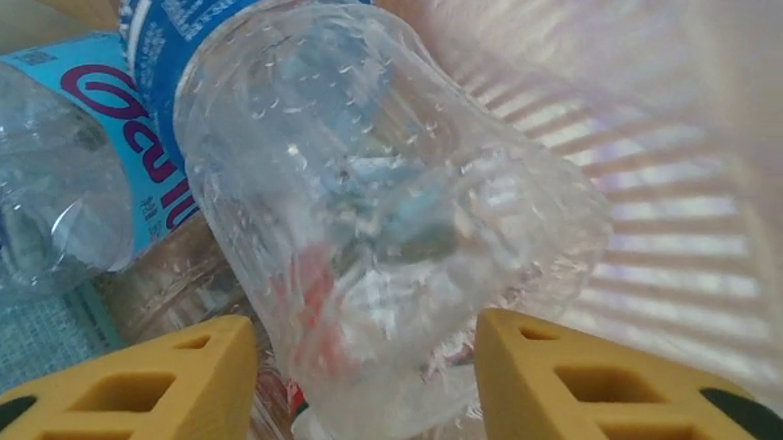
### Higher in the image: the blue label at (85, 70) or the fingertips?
the blue label at (85, 70)

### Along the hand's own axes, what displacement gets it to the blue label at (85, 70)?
7.9 centimeters to the left, 2.8 centimeters up and 7.0 centimeters forward

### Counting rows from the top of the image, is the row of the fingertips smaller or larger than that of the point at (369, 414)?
smaller

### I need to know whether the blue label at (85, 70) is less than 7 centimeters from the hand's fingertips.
no

